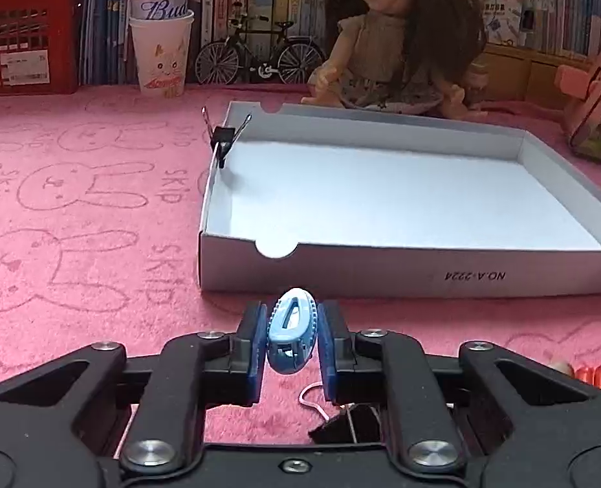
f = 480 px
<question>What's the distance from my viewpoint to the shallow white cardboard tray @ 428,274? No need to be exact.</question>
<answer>Roughly 25 cm</answer>
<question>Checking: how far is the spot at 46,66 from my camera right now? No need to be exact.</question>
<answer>Roughly 51 cm</answer>
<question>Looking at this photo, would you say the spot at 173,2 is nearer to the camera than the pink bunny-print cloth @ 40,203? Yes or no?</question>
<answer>No</answer>
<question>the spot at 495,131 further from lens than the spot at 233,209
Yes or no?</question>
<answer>Yes</answer>
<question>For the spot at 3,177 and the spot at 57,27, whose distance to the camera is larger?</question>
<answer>The spot at 57,27</answer>
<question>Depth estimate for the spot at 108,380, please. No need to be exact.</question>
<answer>Roughly 8 cm</answer>
